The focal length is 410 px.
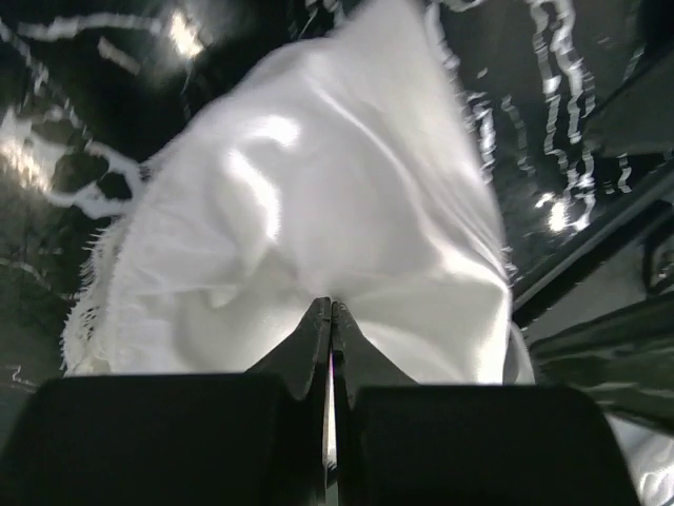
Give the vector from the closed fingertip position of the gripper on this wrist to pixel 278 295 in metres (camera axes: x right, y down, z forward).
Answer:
(-0.022, -0.004, 0.014)

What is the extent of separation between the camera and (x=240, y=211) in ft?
0.479

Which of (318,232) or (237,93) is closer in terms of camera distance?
(237,93)

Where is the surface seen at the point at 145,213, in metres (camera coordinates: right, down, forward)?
(-0.064, -0.014, 0.136)

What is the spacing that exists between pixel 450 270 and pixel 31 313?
16.2cm

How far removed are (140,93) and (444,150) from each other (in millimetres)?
118

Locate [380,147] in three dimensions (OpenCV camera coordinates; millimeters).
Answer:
(16, -43, 161)

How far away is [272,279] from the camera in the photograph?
0.160 meters

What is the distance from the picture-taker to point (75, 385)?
3.4 cm

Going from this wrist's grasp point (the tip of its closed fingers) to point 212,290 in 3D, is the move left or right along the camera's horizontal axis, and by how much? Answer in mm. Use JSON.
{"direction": "left", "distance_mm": 45}

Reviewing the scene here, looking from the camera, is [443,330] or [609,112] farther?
[443,330]

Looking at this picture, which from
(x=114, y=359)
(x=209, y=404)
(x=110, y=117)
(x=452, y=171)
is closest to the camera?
(x=209, y=404)

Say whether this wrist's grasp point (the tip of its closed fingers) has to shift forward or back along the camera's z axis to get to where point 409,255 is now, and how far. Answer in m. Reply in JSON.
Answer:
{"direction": "forward", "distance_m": 0.031}

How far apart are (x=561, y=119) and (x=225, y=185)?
0.166 metres

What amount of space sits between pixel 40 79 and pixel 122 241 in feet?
0.168

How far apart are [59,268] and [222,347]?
6.1cm

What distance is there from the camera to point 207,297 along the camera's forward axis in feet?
0.502

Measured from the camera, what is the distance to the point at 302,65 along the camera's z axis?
0.136 meters

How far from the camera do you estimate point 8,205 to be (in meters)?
0.118

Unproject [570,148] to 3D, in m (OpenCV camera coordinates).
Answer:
(0.121, -0.057, 0.212)

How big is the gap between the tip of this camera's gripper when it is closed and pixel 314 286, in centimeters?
2.2

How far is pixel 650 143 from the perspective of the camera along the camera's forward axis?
12.7 cm

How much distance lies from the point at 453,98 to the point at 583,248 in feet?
0.529

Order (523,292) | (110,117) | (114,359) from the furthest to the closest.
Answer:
1. (523,292)
2. (114,359)
3. (110,117)

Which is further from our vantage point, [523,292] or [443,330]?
[523,292]

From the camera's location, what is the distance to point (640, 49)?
0.662 ft

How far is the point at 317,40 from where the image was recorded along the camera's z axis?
13.5 cm
